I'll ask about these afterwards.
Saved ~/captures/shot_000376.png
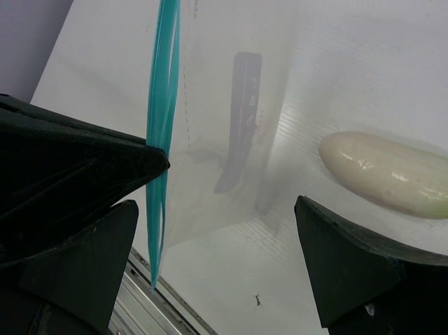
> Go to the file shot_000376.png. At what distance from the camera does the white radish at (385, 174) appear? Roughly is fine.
Approximately 231 mm
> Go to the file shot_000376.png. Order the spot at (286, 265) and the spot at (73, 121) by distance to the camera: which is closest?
The spot at (73, 121)
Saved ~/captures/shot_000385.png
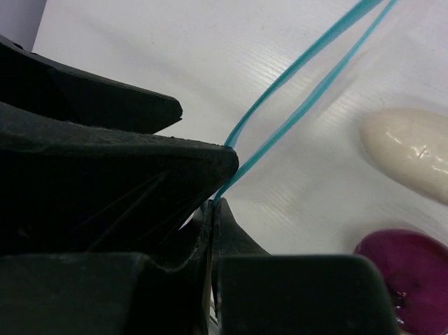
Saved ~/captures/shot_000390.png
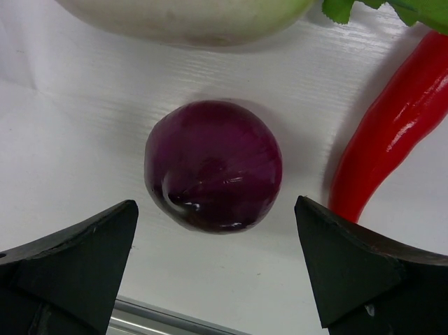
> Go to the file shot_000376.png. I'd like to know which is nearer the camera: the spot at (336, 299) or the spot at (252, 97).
The spot at (336, 299)
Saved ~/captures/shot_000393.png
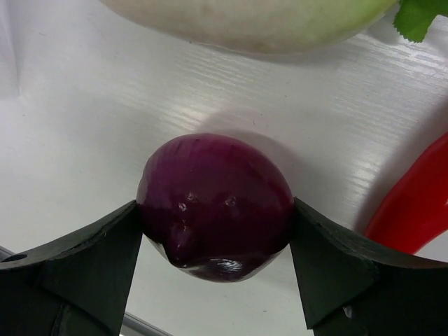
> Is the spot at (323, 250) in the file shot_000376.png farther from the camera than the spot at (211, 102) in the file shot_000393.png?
Nope
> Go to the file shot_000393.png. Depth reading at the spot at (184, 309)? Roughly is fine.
Approximately 226 mm
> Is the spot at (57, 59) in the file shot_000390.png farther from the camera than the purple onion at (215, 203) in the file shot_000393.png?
Yep
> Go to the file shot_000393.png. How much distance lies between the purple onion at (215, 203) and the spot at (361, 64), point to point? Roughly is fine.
Approximately 91 mm
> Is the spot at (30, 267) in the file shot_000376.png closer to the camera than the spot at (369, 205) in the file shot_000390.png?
Yep
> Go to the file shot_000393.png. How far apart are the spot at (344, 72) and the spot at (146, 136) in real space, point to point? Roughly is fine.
Approximately 117 mm
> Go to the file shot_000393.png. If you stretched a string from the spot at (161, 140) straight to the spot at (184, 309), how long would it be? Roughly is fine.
Approximately 144 mm
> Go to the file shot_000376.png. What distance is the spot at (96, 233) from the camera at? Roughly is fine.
Approximately 103 mm
